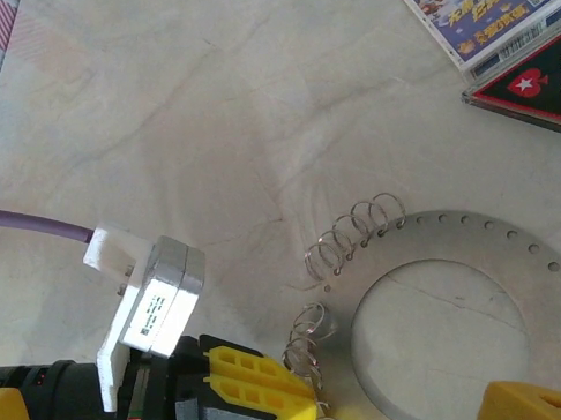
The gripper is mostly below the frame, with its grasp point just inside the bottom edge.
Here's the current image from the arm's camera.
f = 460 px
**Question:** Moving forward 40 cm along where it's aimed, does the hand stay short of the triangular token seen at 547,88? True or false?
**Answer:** false

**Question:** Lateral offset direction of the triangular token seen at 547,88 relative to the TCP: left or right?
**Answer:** right

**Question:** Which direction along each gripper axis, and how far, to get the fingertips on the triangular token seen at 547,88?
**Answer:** right: 14.4 cm, up: 4.3 cm and forward: 15.9 cm

